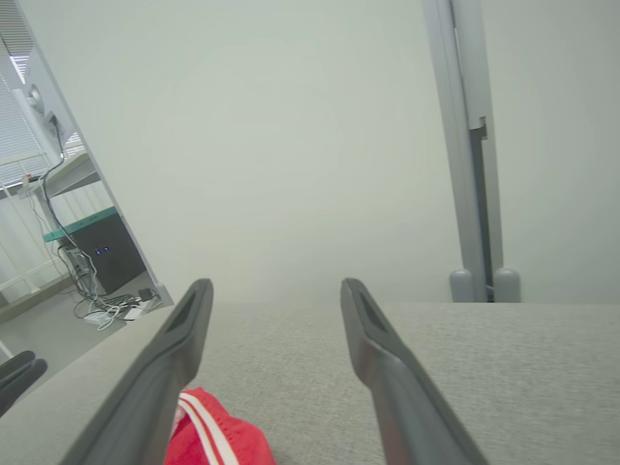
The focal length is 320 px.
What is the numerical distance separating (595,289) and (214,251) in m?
0.836

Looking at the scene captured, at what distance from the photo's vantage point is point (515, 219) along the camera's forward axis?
574mm

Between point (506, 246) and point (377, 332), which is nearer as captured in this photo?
point (377, 332)

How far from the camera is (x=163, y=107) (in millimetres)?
788

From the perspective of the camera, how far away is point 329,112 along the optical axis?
0.632 metres

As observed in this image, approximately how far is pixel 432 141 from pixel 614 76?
232mm

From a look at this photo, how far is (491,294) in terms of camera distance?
641mm

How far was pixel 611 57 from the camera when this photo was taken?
0.451 metres

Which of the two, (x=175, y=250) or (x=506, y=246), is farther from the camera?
(x=175, y=250)

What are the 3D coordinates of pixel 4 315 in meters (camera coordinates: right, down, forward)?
(-2.399, 0.644, 2.138)

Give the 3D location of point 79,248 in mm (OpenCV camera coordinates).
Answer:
(-1290, 83, 1625)

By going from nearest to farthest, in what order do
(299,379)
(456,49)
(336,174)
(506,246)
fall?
(299,379) < (456,49) < (506,246) < (336,174)

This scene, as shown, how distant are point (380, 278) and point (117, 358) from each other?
53.9 centimetres

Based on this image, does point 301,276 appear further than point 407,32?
Yes

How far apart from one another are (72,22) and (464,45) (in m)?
0.951

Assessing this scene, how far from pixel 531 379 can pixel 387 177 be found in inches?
17.99

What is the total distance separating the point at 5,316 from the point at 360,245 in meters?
2.941

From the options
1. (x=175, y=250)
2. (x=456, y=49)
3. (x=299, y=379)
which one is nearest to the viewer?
(x=299, y=379)

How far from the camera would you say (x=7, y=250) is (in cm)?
226.8

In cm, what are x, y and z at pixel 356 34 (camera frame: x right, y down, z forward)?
(7.4, -32.9, 56.5)

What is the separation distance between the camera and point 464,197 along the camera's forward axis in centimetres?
59.8

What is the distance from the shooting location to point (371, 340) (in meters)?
0.081

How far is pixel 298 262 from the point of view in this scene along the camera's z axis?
0.808 metres
